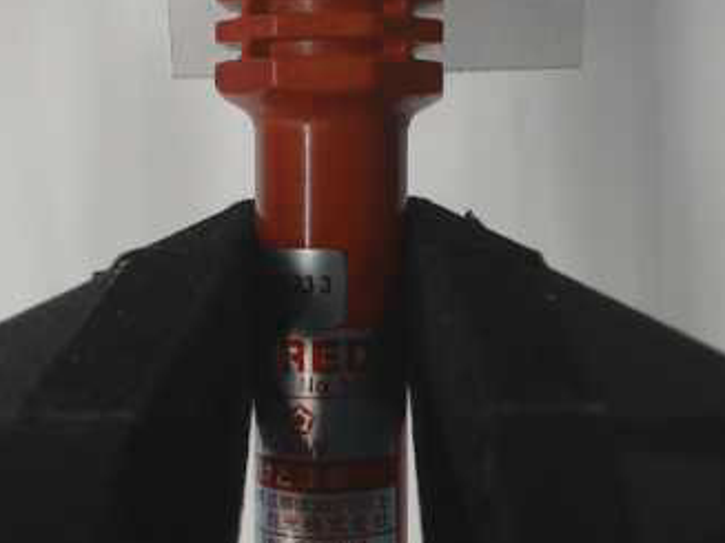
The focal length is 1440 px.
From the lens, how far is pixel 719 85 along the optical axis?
0.214 metres

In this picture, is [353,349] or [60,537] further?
[353,349]

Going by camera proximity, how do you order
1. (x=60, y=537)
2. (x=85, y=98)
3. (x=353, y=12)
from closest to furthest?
(x=60, y=537), (x=353, y=12), (x=85, y=98)

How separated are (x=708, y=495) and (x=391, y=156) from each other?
7.8cm

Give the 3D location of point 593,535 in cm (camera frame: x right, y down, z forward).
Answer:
(1.2, 1.3, 7.4)

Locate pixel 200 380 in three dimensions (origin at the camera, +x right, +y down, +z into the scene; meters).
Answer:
(-0.012, 0.008, 0.111)

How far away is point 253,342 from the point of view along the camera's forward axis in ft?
0.493

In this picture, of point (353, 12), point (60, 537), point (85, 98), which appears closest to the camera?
point (60, 537)

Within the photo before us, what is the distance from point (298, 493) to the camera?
5.81 inches

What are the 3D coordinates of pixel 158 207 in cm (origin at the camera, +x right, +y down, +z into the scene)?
(-3.1, -1.0, 21.6)

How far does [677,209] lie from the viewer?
21.9 cm

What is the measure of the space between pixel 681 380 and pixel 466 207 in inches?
5.05

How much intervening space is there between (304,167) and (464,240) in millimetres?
21

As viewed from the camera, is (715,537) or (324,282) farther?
(324,282)

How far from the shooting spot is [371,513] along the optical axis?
0.487 feet

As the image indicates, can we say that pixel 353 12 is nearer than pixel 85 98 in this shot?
Yes

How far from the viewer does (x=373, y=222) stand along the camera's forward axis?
14.7 centimetres

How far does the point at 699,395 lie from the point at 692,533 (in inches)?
0.61

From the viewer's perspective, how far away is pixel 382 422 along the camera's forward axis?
14.9 cm

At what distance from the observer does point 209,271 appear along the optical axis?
0.396 feet

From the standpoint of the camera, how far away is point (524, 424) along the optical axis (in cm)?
8.3

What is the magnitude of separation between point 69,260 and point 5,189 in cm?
1.4
